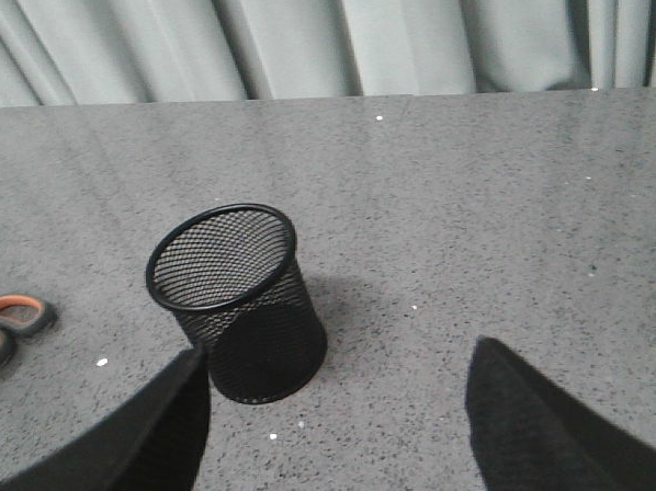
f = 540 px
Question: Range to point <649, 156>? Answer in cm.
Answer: approximately 44.2 centimeters

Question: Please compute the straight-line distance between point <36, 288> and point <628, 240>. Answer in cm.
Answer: approximately 47.6 centimeters

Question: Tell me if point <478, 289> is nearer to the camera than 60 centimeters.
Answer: yes

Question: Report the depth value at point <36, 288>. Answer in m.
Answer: approximately 0.476 meters

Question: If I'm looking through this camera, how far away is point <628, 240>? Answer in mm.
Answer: approximately 380 millimeters

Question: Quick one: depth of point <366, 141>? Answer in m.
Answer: approximately 0.549 meters

